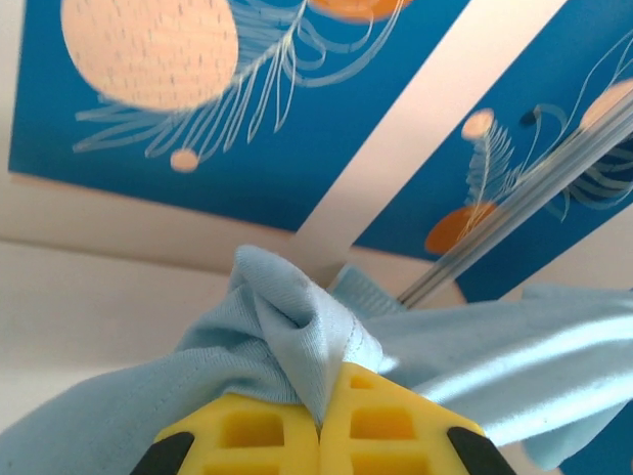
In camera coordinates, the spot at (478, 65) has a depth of 0.542 m.
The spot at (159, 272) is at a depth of 0.659 m.
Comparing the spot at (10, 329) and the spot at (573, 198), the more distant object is the spot at (573, 198).
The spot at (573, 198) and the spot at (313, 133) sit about 0.513 m from each other.
